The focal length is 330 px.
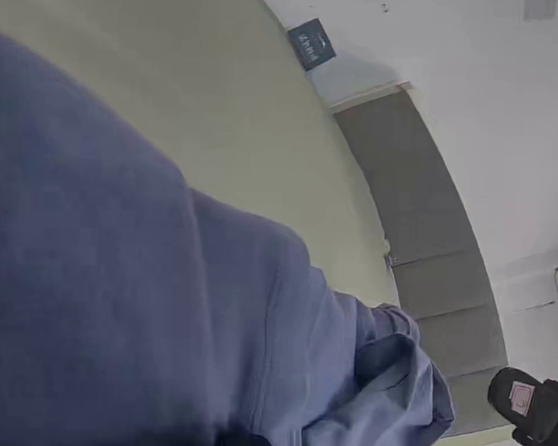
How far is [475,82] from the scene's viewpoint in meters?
1.187

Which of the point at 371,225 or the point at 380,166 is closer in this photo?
the point at 371,225

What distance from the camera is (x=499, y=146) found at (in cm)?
158.5

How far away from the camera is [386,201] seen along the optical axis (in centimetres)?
95.4

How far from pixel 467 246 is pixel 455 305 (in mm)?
173

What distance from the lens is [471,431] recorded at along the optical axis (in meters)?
0.633

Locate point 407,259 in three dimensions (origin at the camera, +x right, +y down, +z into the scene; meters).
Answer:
(0.358, 0.089, 0.864)

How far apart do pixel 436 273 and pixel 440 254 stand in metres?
0.055

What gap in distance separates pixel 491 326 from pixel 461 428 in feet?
0.926

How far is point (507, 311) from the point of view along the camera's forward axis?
11.487ft

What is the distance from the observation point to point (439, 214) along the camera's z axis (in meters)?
0.888

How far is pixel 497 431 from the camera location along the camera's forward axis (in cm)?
61.2

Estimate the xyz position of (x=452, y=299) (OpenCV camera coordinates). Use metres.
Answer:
(0.473, 0.180, 0.784)

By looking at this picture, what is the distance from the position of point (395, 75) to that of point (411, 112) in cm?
20.8

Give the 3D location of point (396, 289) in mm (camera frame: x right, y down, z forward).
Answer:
(323, 167, 837)

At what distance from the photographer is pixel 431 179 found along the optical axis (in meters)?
0.940

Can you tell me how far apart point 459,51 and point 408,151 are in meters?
0.527

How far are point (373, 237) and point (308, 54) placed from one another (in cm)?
68.6

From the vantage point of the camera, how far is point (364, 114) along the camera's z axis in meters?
1.122
